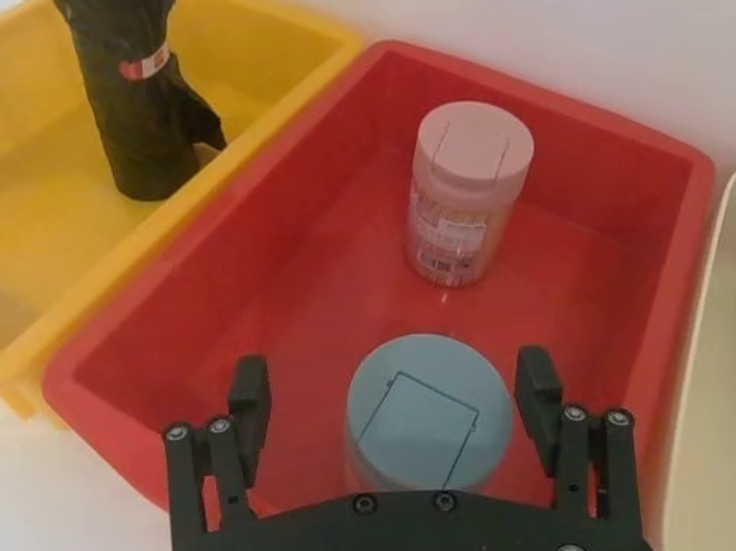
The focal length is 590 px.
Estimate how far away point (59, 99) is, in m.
0.360
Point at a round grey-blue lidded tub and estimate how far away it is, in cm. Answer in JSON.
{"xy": [427, 430], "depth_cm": 16.9}
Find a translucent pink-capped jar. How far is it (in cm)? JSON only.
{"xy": [464, 189], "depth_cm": 24.4}
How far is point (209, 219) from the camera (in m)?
0.233
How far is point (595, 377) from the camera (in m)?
0.269
